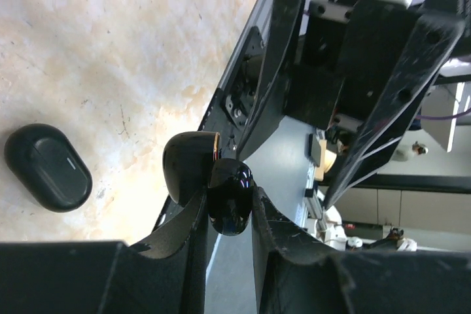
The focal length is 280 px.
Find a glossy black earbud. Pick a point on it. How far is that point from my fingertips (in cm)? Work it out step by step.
Where the fingertips would meet: at (231, 193), depth ≈ 14.9 cm
Glossy black earbud: at (231, 181), depth ≈ 12.7 cm
Forward = object depth - fingertip depth = 12.7 - 14.9 = -2.2 cm
Right of the fingertips ≈ 0.0 cm
Down from the fingertips ≈ -0.8 cm
Distance = √(forward² + right² + down²) = √((-2.2)² + 0.0² + (-0.8)²) = 2.3 cm
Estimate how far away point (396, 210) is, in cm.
413.4
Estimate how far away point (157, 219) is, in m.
0.308
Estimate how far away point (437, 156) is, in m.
4.164
